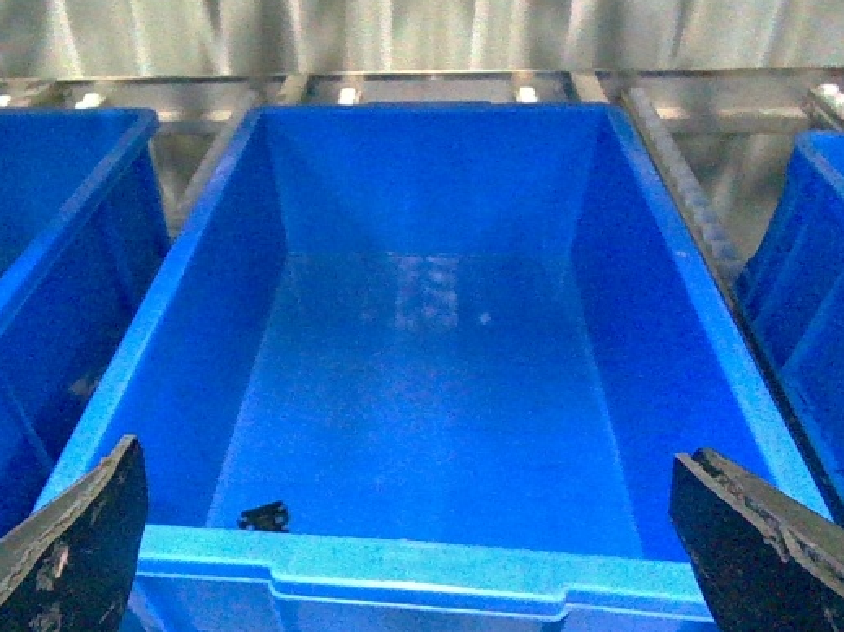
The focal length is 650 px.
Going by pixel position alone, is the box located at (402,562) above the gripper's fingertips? no
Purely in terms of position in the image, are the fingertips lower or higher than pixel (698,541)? higher
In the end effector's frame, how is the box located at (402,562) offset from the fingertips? right: 0.5 inches / down: 5.9 inches / forward: 4.2 inches
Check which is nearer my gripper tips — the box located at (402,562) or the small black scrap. the box
